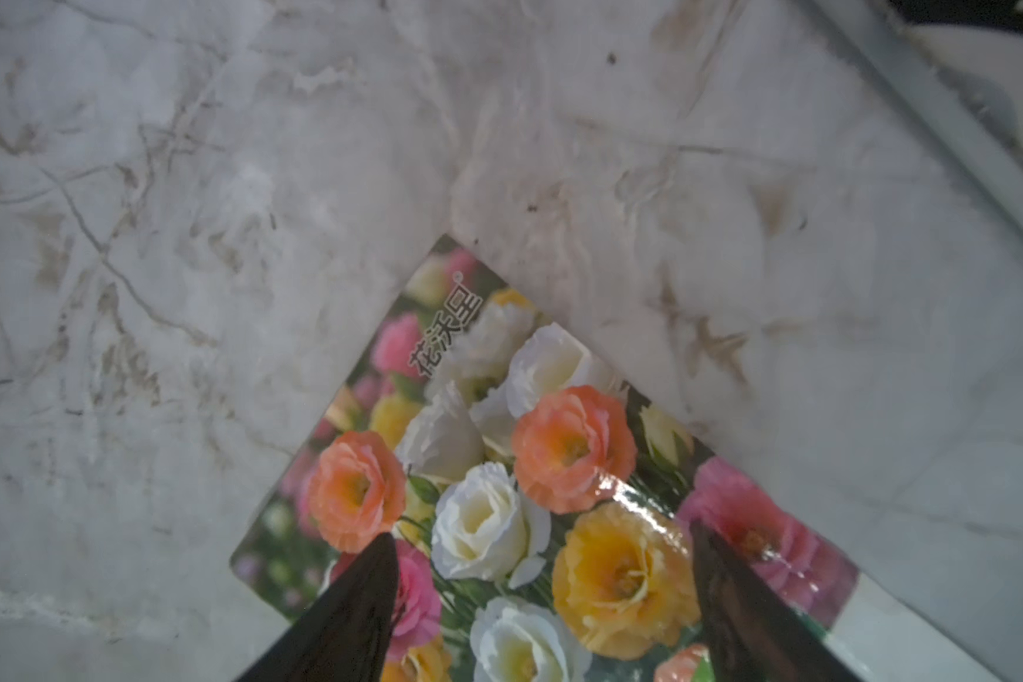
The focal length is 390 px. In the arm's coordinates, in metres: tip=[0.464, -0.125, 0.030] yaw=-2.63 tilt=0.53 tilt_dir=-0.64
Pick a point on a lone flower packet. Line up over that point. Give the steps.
Lone flower packet: pixel (540, 467)
Going straight down, the gripper lands at: (556, 535)
Offset right in the picture: about -0.004 m
Offset up in the picture: about 0.016 m
Picture right, in the arm's axes = (cos(yaw), sin(yaw)) = (cos(-2.63), sin(-2.63)) = (-0.872, -0.490)
Picture up, in the arm's axes = (-sin(yaw), cos(yaw)) = (0.490, -0.872)
Move = offset right * picture right + offset up * picture up = -0.004 * (-0.872, -0.490) + 0.016 * (0.490, -0.872) = (0.011, -0.012) m
Target = tip + move = (0.464, -0.125) + (0.011, -0.012) = (0.475, -0.137) m
Distance to move = sqrt(0.011^2 + (-0.012)^2) = 0.016 m
Lined up before moving (within 0.02 m)? 0.016 < 0.02, so yes
